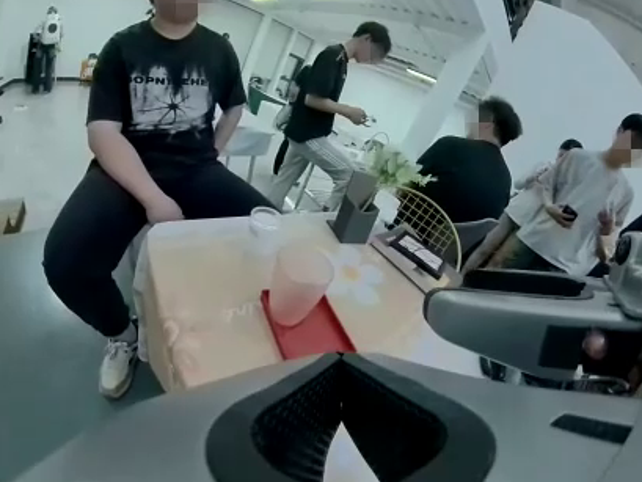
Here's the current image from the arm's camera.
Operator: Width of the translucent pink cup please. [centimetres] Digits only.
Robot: 6.7
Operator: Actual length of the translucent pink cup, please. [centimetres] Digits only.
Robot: 12.0
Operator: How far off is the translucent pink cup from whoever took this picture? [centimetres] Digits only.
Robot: 26.7
